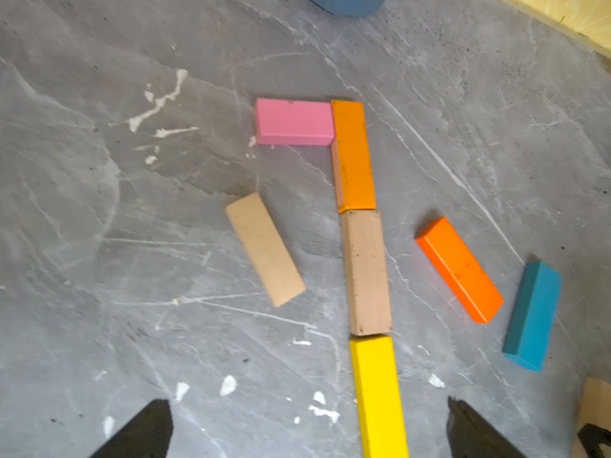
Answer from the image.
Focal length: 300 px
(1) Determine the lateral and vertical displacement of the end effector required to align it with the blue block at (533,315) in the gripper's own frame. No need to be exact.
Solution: right: 21cm, then down: 9cm
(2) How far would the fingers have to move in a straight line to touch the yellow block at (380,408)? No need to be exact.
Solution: roughly 14cm
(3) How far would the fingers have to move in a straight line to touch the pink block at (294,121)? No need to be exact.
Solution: roughly 20cm
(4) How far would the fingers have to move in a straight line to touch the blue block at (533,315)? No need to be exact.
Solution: roughly 27cm
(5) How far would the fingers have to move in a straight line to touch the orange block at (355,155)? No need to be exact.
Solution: roughly 20cm
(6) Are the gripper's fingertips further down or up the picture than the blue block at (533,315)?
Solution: down
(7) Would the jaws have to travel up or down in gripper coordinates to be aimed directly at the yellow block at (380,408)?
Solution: down
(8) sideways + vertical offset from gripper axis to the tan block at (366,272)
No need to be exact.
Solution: right: 5cm, then down: 3cm
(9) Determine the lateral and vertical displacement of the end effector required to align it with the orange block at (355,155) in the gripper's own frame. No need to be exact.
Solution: right: 4cm, then up: 4cm
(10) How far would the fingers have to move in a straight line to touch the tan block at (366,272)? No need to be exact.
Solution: roughly 15cm
